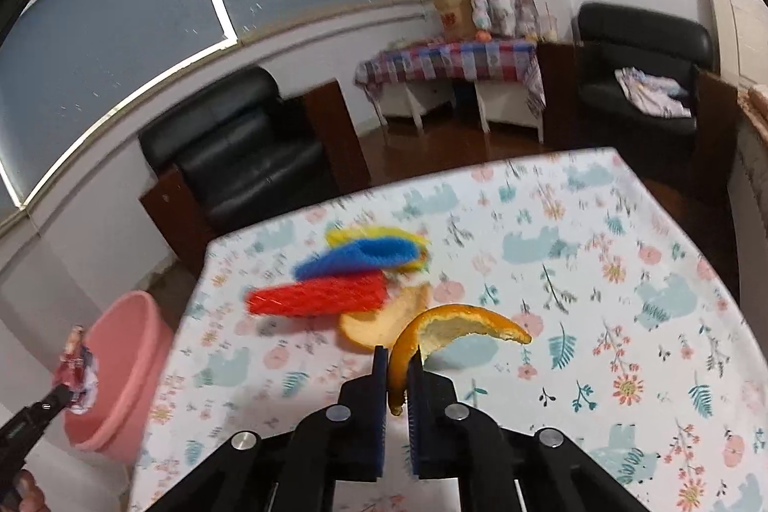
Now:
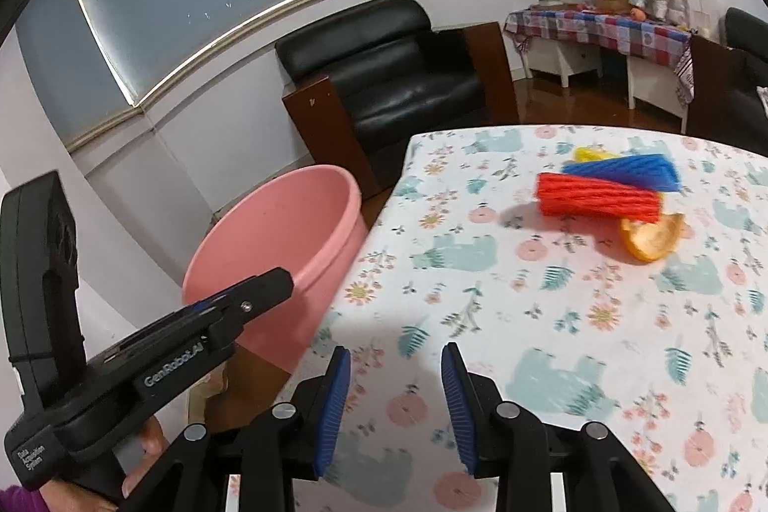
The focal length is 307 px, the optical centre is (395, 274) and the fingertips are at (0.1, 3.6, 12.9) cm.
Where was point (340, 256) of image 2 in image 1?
[149, 381]
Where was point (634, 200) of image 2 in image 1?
[347, 295]
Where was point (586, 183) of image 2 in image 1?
[289, 293]
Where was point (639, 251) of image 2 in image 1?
[361, 344]
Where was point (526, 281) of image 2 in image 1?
[268, 391]
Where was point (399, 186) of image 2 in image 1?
[189, 304]
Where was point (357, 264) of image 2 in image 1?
[158, 388]
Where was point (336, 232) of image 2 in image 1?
[137, 363]
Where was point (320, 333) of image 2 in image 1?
[142, 449]
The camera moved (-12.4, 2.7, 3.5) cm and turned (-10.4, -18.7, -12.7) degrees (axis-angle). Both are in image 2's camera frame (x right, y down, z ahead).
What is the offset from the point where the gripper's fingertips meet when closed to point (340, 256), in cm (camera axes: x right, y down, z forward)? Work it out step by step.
Same point in image 1: (149, 381)
Lens distortion: too large to triangulate
Estimated depth ≈ 24.7 cm
Right of the camera = (x − centre x) × depth / focal length = (340 − 395) × 24.7 / 307 = -4.4 cm
Down from the camera = (y − centre y) × depth / focal length = (256 − 274) × 24.7 / 307 = -1.4 cm
Offset = (right, down, depth) − fingertips = (-4.4, -1.4, 24.7) − (0.1, 3.6, 12.9) = (-4.5, -5.0, 11.8) cm
Between the fingers? no
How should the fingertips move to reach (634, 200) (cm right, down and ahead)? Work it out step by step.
Same point in image 1: (347, 295)
Lens distortion: too large to triangulate
Estimated depth ≈ 15.2 cm
Right of the camera ≈ 15.8 cm
Down from the camera ≈ -4.9 cm
Offset = (right, down, depth) − fingertips = (15.8, -4.9, 15.2) − (0.1, 3.6, 12.9) = (15.7, -8.5, 2.3) cm
Between the fingers? no
